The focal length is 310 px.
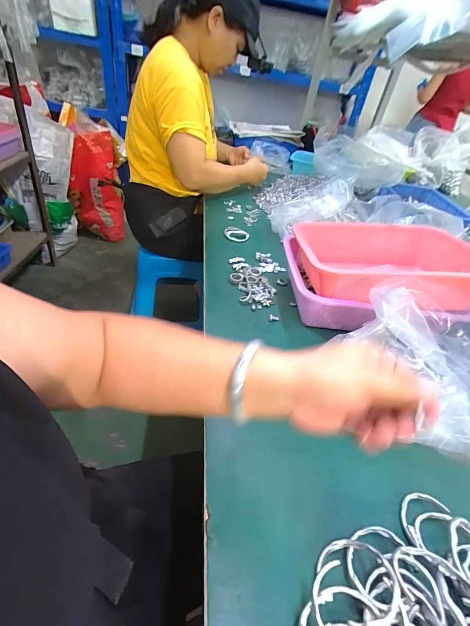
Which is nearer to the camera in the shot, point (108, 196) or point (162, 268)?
point (162, 268)

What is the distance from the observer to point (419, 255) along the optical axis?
609 mm

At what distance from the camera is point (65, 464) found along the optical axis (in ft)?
0.720

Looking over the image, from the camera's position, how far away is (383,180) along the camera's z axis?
1.045 meters

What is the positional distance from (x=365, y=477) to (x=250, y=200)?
81.8 centimetres

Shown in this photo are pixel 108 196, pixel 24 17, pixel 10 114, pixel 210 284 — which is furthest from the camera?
pixel 108 196

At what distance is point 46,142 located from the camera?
140.4 centimetres

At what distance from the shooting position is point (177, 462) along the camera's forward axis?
1.676ft

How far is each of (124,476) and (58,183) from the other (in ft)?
5.081

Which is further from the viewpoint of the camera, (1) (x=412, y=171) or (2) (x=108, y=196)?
(2) (x=108, y=196)

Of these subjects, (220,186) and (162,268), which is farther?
(162,268)

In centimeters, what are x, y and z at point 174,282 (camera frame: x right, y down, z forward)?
(-23.0, -11.4, 116.6)

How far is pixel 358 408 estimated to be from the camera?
222mm

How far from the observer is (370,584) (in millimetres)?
260

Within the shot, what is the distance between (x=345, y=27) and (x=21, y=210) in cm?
157.3

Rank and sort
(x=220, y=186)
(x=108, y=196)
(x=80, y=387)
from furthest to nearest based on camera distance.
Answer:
(x=108, y=196) > (x=220, y=186) > (x=80, y=387)

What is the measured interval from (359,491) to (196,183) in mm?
819

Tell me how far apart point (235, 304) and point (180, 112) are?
0.619 m

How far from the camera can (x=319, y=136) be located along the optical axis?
3.651ft

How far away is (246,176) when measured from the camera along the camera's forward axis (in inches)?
38.52

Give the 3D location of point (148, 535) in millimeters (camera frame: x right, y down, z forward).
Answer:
(-102, 264, 365)

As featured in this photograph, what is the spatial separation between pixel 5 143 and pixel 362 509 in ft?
5.201

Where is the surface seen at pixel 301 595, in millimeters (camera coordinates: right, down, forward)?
(55, 234, 254)
